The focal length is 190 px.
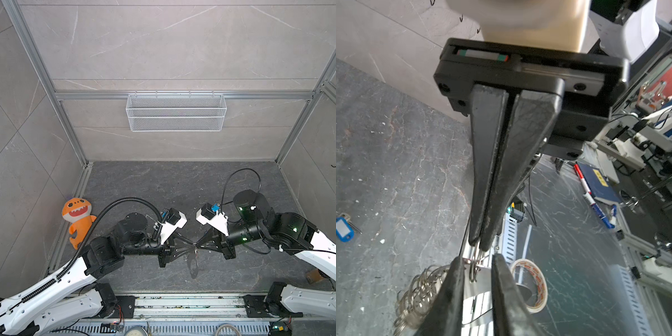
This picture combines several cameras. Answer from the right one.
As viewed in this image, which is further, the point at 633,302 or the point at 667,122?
the point at 667,122

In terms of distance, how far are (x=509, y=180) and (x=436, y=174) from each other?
1.442ft

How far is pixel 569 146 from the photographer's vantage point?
0.449ft

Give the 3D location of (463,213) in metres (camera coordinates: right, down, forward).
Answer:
(-0.103, 0.106, 0.463)

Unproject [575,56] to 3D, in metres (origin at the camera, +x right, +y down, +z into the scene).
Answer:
(0.035, -0.052, 0.098)

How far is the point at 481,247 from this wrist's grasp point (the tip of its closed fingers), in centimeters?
0.9

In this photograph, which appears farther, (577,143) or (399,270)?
(399,270)

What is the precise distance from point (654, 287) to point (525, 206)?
1.429 ft

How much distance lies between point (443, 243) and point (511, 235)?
0.179 m

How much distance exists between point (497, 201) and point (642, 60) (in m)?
0.674

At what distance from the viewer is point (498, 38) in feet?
0.323

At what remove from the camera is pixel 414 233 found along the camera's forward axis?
37.5 cm

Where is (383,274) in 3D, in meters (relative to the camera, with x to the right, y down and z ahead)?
(-0.211, 0.175, 0.309)

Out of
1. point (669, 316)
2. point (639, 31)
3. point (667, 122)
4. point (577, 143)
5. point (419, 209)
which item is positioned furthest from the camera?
point (667, 122)

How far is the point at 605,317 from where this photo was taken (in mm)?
491

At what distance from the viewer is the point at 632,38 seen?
287 millimetres

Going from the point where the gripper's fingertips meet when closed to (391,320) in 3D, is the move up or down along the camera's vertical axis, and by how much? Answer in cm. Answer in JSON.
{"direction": "down", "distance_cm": 17.7}

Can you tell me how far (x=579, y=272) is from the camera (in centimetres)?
53.1

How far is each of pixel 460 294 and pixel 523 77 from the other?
0.303 feet

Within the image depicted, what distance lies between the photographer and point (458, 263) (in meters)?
0.083

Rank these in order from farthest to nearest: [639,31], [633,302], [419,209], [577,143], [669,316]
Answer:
[669,316] → [633,302] → [419,209] → [639,31] → [577,143]

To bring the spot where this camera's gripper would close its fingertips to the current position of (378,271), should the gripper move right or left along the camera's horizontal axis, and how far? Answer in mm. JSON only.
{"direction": "left", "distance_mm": 205}

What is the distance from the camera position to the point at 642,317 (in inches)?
21.62

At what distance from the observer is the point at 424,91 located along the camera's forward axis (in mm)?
688

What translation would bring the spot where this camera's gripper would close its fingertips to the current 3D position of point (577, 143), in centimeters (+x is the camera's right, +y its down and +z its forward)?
(6.3, -6.3, 4.1)

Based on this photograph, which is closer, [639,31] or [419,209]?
[639,31]

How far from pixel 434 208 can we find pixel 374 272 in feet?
0.529
